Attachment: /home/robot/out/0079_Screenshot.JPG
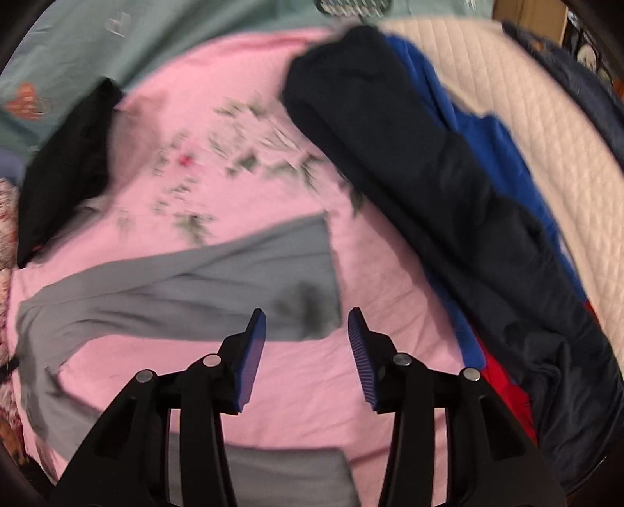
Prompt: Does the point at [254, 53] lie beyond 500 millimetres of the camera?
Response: No

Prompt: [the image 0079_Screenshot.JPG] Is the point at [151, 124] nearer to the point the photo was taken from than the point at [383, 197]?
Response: No

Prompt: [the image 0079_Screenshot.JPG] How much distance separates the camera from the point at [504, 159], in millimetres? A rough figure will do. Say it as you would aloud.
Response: One hundred fifty-six millimetres

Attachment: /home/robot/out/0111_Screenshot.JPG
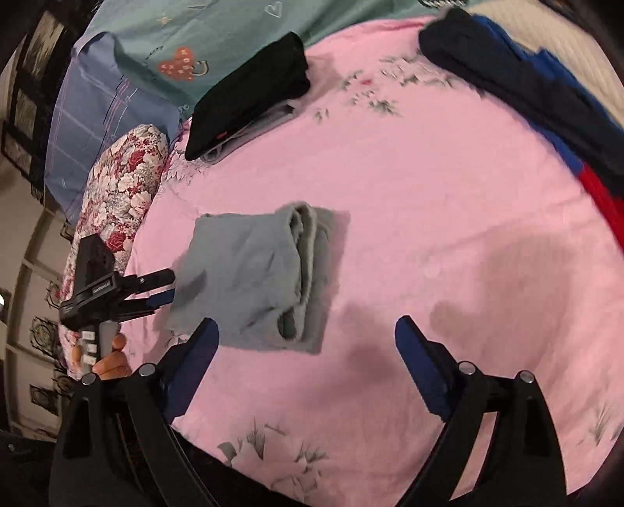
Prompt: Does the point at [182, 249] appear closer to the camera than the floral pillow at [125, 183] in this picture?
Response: Yes

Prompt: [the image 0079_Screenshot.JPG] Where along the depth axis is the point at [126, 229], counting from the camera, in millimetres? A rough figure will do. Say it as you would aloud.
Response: Two hundred fifteen millimetres

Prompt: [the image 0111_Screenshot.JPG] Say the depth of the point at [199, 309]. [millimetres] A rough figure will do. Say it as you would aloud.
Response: Two hundred seventy millimetres

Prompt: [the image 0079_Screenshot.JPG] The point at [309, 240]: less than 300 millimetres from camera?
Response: Yes

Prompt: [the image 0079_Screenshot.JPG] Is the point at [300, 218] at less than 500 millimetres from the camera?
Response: Yes

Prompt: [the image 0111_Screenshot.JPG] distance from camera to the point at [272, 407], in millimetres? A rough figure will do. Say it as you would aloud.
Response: One hundred sixty-eight millimetres

